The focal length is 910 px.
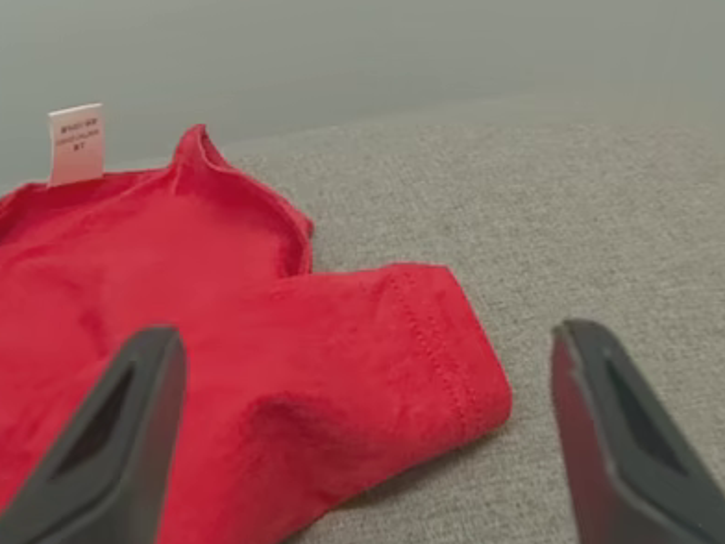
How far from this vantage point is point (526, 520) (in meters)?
0.21

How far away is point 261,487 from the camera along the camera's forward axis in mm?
193

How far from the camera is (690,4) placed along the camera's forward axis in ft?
2.18

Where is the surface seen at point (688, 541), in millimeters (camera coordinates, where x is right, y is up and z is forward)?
(28, -23, 78)

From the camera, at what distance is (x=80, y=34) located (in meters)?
0.63

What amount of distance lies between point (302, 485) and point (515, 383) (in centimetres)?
7.2

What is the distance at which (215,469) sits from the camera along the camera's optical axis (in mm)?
187

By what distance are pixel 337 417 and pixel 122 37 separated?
49.9cm

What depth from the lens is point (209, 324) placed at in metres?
0.23

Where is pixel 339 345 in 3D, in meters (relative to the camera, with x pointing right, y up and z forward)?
(-0.006, -0.018, 0.221)

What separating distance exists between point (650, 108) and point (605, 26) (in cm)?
27.9

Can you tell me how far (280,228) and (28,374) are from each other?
9.2cm

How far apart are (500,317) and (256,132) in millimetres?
444

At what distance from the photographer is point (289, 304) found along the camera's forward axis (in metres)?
0.23

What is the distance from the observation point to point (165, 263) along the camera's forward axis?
297 millimetres

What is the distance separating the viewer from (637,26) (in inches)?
26.42

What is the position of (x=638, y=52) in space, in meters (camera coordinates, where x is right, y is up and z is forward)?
(0.206, 0.164, 0.681)

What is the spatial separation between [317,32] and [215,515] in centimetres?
51.3
